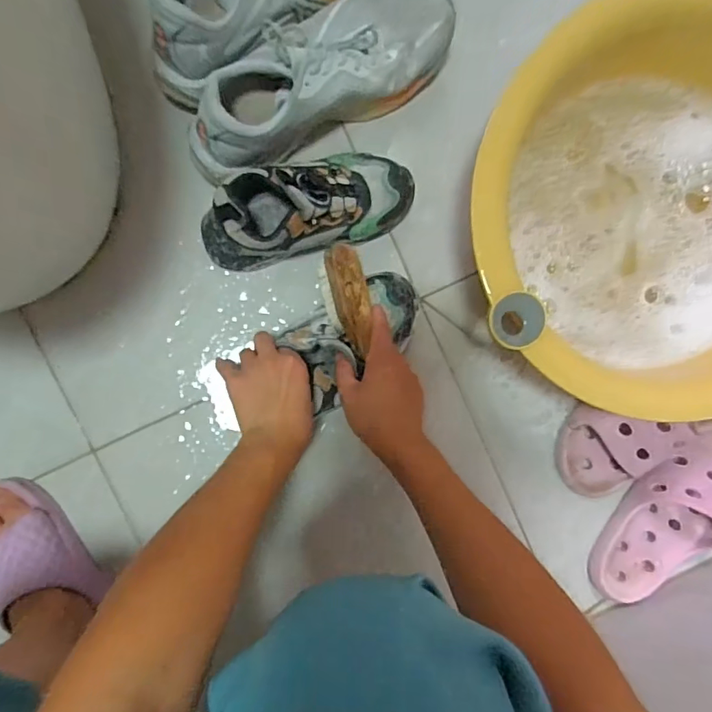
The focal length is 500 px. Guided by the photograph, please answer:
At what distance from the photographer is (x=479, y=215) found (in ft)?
1.46

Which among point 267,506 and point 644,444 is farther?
point 644,444

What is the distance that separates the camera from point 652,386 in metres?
0.46

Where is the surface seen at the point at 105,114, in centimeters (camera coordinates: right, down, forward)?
(-26.0, -24.7, 52.1)

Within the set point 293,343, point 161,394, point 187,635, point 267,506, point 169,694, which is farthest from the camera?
point 161,394

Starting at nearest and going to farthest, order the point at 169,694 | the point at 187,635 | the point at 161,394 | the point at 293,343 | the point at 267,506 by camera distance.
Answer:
the point at 169,694 < the point at 187,635 < the point at 267,506 < the point at 293,343 < the point at 161,394

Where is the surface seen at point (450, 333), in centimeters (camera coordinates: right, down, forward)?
(10.3, -2.2, 57.3)

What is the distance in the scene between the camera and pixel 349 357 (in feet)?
1.56

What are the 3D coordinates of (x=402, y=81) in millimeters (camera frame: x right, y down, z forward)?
(43, -268, 524)

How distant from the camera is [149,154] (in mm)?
535

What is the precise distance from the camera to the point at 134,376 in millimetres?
530

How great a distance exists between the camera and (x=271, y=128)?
46.9cm

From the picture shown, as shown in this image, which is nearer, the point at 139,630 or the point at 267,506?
the point at 139,630

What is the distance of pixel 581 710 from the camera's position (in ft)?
0.89

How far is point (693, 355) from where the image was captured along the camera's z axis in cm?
53.3

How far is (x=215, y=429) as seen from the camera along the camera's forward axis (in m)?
0.54

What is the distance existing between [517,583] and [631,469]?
304mm

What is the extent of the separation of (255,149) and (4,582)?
473 millimetres

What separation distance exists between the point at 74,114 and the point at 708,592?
0.84m

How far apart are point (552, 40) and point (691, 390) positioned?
1.031 ft

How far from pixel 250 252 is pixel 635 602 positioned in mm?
577

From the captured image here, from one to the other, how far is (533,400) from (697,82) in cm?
33.0
